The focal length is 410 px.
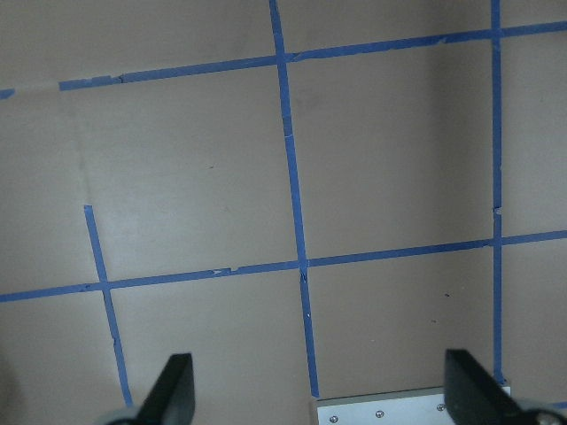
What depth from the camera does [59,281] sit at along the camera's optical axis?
0.504 m

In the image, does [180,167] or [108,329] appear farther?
[108,329]

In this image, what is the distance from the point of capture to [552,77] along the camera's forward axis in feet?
1.504

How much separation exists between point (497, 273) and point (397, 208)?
153mm

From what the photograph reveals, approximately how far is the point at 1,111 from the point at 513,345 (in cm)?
68.4

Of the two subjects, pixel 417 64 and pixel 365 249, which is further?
pixel 365 249

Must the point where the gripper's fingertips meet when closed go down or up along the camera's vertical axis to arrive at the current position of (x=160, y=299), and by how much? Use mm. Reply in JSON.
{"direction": "down", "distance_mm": 52}

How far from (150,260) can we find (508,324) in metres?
0.459

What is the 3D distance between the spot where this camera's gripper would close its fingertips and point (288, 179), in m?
0.335

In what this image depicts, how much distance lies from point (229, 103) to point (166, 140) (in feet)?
0.276

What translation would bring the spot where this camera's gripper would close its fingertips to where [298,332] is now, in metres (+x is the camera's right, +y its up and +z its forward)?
(0.001, -0.096, 0.362)

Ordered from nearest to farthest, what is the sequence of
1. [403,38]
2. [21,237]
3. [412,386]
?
[403,38]
[21,237]
[412,386]

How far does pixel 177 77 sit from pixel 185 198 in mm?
137

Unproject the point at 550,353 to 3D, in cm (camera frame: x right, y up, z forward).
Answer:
(34.2, -18.8, 53.2)

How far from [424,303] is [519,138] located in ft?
0.741

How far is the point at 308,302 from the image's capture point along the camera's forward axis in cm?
51.3

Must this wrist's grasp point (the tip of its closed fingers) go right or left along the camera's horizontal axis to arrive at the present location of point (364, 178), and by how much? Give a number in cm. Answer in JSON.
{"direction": "right", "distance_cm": 7.8}

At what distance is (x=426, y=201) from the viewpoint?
0.487 meters

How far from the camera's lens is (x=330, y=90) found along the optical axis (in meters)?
0.459

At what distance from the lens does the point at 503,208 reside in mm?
490

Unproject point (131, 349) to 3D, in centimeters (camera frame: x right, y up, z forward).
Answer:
(-20.1, -17.9, 52.4)

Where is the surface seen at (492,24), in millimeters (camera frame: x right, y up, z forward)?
(222, 203, 446)

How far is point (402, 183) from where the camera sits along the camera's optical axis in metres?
0.482

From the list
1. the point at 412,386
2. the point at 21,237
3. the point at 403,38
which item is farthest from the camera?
the point at 412,386

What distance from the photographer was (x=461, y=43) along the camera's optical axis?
17.72 inches

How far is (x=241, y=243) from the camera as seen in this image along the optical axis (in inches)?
19.53

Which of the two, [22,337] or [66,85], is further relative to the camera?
[22,337]
